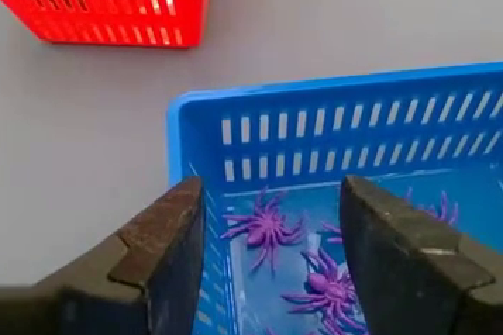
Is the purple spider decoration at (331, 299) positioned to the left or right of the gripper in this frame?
Right
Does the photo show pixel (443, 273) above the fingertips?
No
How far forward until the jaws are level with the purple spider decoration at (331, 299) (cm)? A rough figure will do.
About 4 cm
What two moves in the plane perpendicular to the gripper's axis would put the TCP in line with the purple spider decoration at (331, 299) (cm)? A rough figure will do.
3 cm to the right and 7 cm down
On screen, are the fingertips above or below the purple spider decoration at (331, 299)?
Above
